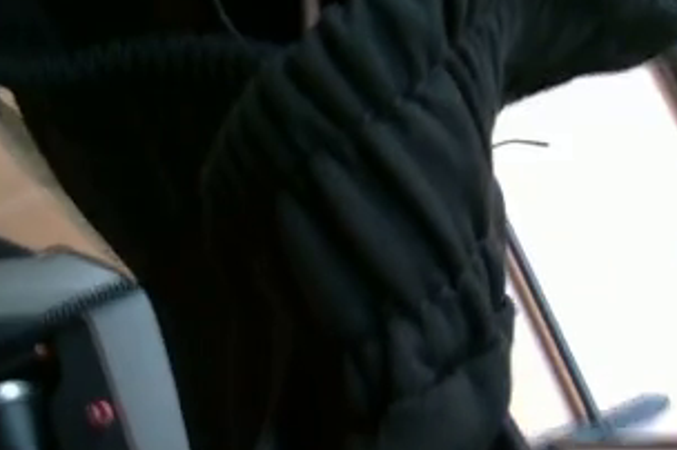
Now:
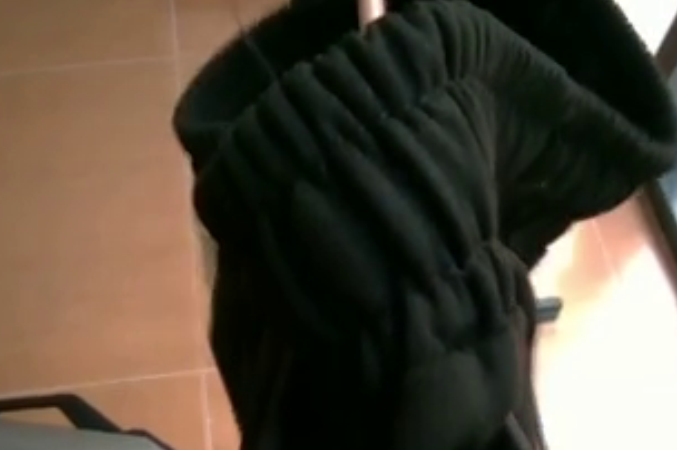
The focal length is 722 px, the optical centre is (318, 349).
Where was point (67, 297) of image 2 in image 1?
out of view
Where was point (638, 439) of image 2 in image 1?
[569, 128]
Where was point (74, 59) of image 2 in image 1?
out of view
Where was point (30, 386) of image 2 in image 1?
out of view
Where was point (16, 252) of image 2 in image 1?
out of view
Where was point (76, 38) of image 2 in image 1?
out of view
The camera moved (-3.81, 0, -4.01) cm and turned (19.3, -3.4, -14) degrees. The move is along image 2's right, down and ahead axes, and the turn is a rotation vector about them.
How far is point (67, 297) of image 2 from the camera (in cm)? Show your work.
Same point in image 1: out of view, so can't triangulate
Estimated depth ≈ 134.6 cm
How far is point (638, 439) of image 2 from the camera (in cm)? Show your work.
Same point in image 1: (569, 128)
Lens distortion: small
Corrected for the turn = (569, 128) rotated by (-19.3, 3.4, 14) degrees = (626, 445)
Parallax in x = 626 − 638 = -12 px
Pixels from centre = 626 − 318 = 308 px
Depth = (focal length × move right − pixels from centre × move ahead) ÷ parallax = (722 × (-3.81) − 308 × (-4.01)) ÷ (-12) = (-2750.82 − (-1235.08)) ÷ (-12) = -1515.74 ÷ (-12) = 126.3 cm
